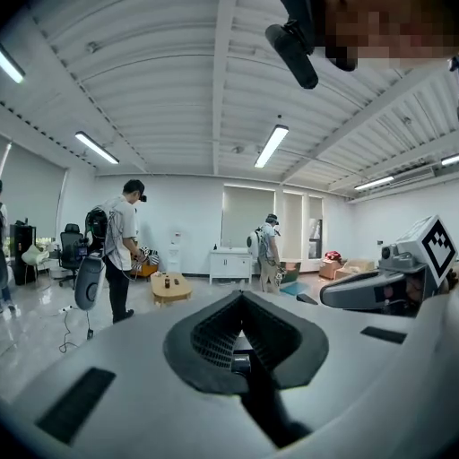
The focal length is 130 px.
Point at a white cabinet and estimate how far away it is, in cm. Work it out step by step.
Location: (230, 264)
Endpoints: (209, 265), (252, 265)
Size in pixels = 252 − 209 = 43 px
Actual size ≈ 103.8 cm
Distance from the camera = focal length × actual size ÷ size in pixels = 130 × 103.8 ÷ 43 = 313.8 cm
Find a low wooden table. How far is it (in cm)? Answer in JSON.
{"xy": [175, 292], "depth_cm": 146.4}
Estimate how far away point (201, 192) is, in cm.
359.8
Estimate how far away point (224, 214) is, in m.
3.73
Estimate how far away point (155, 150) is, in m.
2.50
